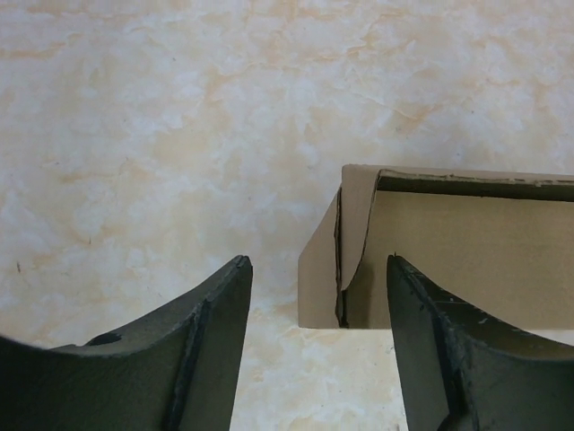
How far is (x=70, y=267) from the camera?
1.087ft

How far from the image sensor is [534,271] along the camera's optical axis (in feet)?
0.533

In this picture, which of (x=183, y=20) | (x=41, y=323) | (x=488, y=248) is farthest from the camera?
(x=183, y=20)

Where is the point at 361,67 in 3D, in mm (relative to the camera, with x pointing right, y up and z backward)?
(79, 154, -399)

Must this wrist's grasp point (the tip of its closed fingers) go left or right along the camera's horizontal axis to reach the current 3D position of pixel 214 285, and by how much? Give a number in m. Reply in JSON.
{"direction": "left", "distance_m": 0.033}

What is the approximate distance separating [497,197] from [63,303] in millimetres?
325

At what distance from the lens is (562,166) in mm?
383

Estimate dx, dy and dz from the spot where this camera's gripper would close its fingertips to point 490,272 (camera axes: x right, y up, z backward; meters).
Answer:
(0.076, -0.006, -0.013)

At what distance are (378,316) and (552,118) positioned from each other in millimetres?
381

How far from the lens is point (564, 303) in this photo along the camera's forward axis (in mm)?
160

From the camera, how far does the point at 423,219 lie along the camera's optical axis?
0.167 meters

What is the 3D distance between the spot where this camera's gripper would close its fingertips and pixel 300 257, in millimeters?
194

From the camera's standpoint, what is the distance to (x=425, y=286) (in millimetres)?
106

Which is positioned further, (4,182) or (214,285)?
(4,182)

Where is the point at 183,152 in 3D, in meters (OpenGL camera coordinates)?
(-0.094, 0.058, -0.363)

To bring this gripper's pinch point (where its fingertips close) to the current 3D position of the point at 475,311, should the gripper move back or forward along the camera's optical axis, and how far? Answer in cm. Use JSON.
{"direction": "back", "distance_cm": 5.9}

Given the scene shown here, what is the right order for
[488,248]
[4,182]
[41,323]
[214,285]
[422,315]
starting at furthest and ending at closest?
[4,182], [41,323], [488,248], [214,285], [422,315]

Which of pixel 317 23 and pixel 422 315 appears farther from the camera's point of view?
pixel 317 23

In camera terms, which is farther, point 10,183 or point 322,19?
point 322,19

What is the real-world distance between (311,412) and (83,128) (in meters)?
0.316

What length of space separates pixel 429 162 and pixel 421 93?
7.8 cm

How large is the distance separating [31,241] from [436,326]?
350 millimetres

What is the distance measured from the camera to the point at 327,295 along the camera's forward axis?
7.12 inches

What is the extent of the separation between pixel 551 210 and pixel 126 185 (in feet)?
1.051

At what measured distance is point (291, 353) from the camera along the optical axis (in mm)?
323

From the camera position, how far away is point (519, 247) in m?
0.165

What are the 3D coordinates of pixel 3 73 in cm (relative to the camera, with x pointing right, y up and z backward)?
(-25.8, 13.0, -37.3)
